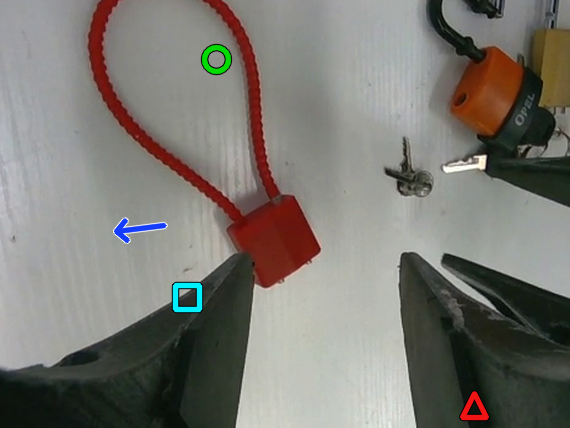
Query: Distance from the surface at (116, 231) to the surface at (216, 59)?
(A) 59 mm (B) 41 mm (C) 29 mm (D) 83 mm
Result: (D) 83 mm
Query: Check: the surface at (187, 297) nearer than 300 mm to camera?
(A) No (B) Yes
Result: (B) Yes
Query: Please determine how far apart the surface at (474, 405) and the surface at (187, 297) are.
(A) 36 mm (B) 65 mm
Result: (B) 65 mm
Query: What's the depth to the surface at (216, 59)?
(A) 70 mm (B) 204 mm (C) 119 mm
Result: (B) 204 mm
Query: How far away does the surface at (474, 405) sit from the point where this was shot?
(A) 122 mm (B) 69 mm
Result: (B) 69 mm
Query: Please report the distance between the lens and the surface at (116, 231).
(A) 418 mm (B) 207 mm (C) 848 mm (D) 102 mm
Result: (B) 207 mm
